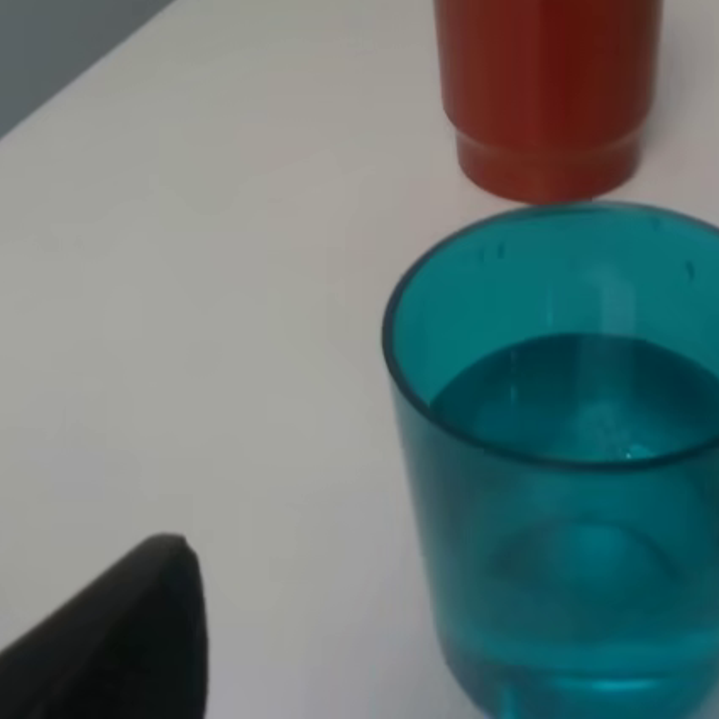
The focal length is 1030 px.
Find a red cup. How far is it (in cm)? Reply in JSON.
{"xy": [530, 85], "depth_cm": 31.5}
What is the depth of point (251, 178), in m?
0.36
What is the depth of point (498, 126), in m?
0.33
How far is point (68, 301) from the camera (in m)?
0.31
